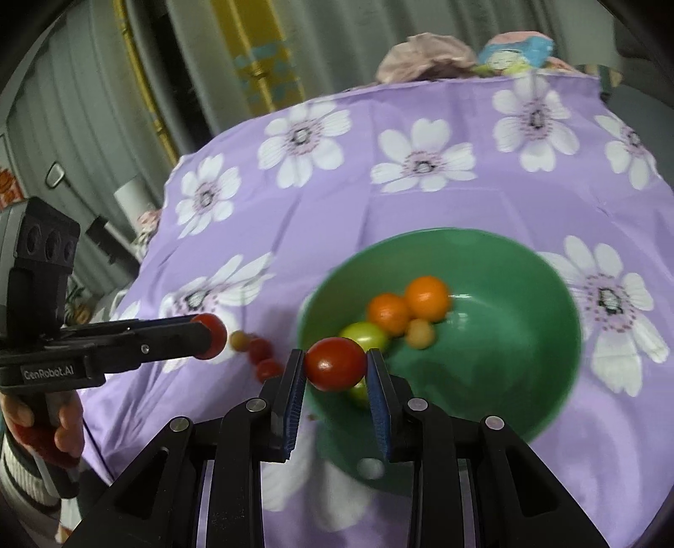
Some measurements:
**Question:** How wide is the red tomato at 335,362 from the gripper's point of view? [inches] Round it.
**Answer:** Around 1 inch

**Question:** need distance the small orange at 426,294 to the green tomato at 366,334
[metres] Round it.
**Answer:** Around 0.07 metres

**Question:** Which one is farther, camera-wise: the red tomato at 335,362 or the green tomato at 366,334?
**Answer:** The green tomato

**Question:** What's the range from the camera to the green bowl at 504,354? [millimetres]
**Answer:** Around 188 millimetres

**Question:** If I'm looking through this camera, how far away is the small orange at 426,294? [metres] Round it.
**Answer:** Around 0.22 metres

